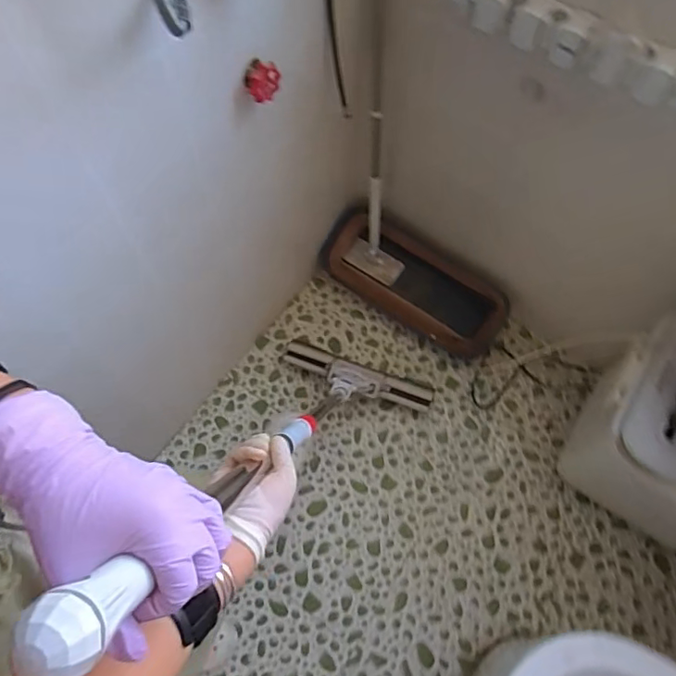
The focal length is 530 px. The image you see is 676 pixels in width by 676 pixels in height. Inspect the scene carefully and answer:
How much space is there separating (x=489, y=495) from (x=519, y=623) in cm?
25.7

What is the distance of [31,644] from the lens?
219mm

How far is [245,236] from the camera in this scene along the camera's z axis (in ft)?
3.409

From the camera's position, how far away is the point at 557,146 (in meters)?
0.975

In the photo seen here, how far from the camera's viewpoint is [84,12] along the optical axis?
51.3 cm

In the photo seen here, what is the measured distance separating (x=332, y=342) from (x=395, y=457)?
0.332 metres

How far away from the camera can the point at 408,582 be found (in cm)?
116.7

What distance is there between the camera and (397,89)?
99.5cm

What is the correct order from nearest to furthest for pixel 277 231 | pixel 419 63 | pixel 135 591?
pixel 135 591
pixel 419 63
pixel 277 231

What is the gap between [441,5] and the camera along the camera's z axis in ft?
2.675

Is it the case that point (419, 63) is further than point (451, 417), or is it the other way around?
point (451, 417)

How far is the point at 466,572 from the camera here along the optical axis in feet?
3.849

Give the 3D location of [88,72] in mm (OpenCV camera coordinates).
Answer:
(-264, -282, 550)

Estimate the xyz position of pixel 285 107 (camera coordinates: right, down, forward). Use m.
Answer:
(-0.086, -0.381, 0.852)

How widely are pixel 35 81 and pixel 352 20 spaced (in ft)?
1.880

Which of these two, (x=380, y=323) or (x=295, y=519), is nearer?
(x=295, y=519)

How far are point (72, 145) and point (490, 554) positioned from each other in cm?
111.1

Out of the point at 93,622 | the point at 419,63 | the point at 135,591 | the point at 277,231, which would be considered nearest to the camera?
the point at 93,622

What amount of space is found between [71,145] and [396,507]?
3.226 ft

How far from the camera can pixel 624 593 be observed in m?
1.154

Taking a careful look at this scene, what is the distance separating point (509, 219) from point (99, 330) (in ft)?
2.882

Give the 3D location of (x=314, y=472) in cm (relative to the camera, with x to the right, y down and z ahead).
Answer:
(-5.4, 31.3, 125.6)

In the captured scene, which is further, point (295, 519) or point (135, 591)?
point (295, 519)
